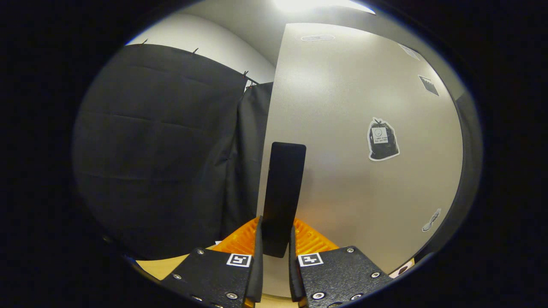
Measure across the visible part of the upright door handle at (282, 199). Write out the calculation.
Physical size ≈ 2.9 cm
Endpoints: (265, 197), (298, 202)
Size in pixels = √((298 − 265)² + (202 − 197)²) = 33 px
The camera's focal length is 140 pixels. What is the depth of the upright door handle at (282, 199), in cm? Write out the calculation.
Depth = focal length × physical size / size in pixels = 140 × 2.9 / 33 = 12.3 cm
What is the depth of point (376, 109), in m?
0.120
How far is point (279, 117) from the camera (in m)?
0.173
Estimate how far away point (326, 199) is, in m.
0.141
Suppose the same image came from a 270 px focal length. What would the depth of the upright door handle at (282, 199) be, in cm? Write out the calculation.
Depth = focal length × physical size / size in pixels = 270 × 2.9 / 33 = 23.7 cm
